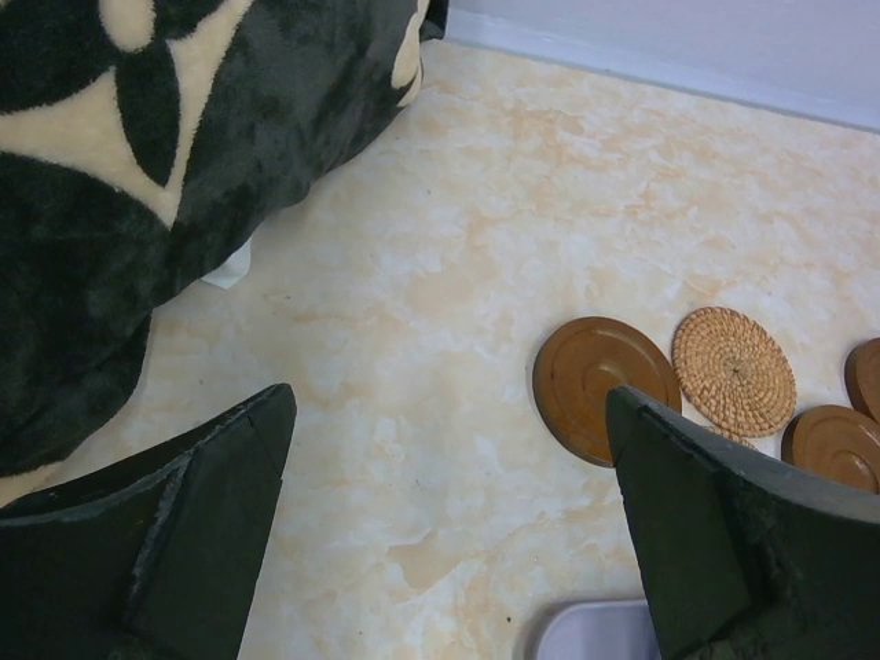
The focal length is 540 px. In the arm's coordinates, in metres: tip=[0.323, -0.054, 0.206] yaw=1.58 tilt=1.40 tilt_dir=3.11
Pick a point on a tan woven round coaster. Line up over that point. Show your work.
Tan woven round coaster: pixel (734, 374)
Going straight down, the gripper lands at: (378, 522)
Gap right in the image ≈ 0.265 m
Gap up in the image ≈ 0.118 m
Image right, in the arm's axes = (cos(yaw), sin(yaw)) = (cos(1.58), sin(1.58)) = (-0.009, 1.000)
Image up, in the arm's axes = (-sin(yaw), cos(yaw)) = (-1.000, -0.009)
Move = gap right × image right + gap up × image up = 0.265 × (-0.009, 1.000) + 0.118 × (-1.000, -0.009) = (-0.120, 0.264) m
Target = tip + move = (0.323, -0.054) + (-0.120, 0.264) = (0.203, 0.210) m
Length of the move = √((-0.120)² + 0.264²) = 0.290 m
Lined up already (within 0.02 m)? 0.290 ≥ 0.02, so no
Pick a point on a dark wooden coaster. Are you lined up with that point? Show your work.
Dark wooden coaster: pixel (594, 356)
Going straight down, the gripper lands at: (378, 522)
Gap right in the image ≈ 0.146 m
Gap up in the image ≈ 0.118 m
Image right, in the arm's axes = (cos(yaw), sin(yaw)) = (cos(1.58), sin(1.58)) = (-0.009, 1.000)
Image up, in the arm's axes = (-sin(yaw), cos(yaw)) = (-1.000, -0.009)
Move = gap right × image right + gap up × image up = 0.146 × (-0.009, 1.000) + 0.118 × (-1.000, -0.009) = (-0.119, 0.145) m
Target = tip + move = (0.323, -0.054) + (-0.119, 0.145) = (0.204, 0.091) m
Length of the move = √((-0.119)² + 0.145²) = 0.188 m
Lined up (within 0.02 m)? 0.188 ≥ 0.02, so no
